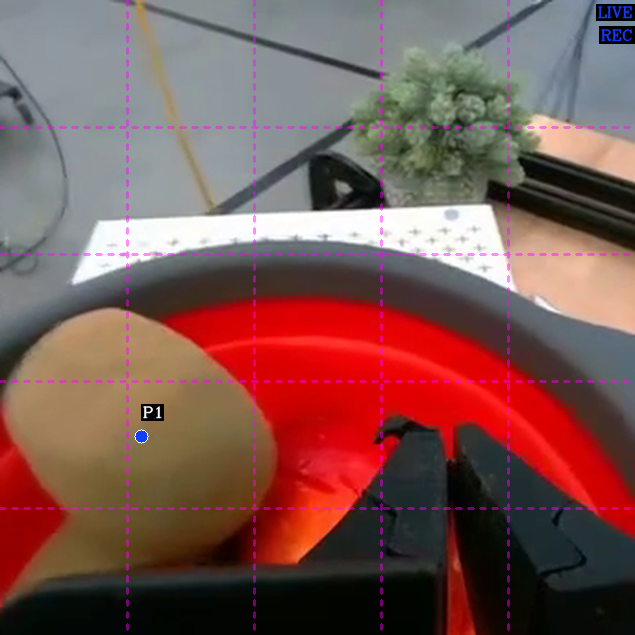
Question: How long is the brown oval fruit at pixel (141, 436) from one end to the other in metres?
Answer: 0.065 m

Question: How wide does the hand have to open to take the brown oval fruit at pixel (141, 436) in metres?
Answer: 0.043 m

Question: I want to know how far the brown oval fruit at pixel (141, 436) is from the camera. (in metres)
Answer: 0.121 m

